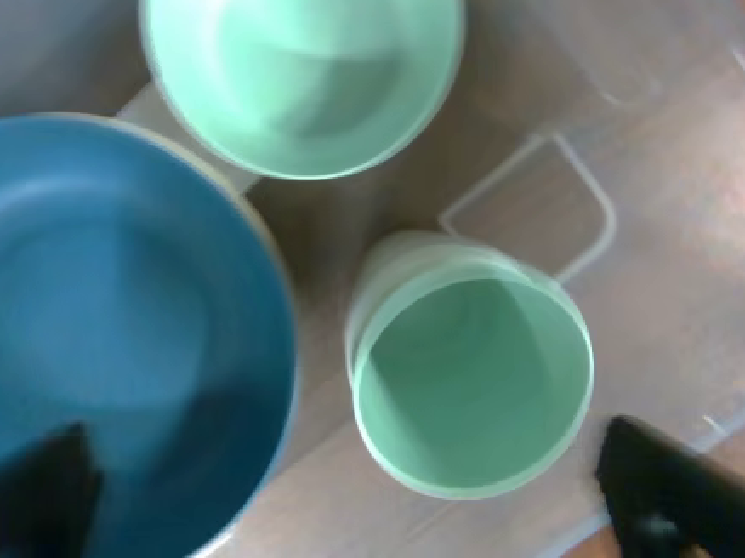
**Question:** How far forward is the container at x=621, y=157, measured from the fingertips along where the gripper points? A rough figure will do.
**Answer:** around 0.21 metres

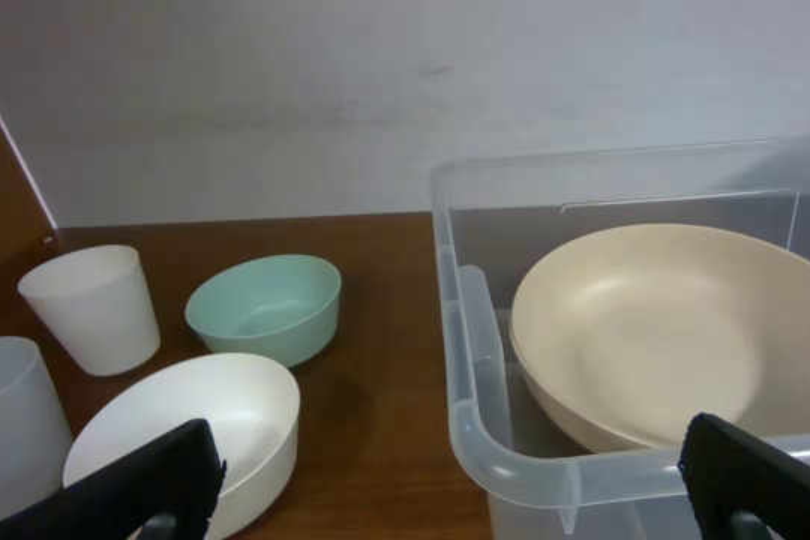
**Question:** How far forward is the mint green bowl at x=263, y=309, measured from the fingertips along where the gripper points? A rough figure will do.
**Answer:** around 0.30 metres

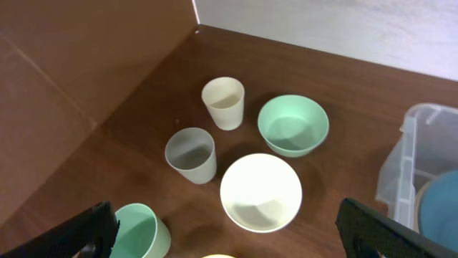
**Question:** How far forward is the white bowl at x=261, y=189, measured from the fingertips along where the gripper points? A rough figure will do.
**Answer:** around 0.23 metres

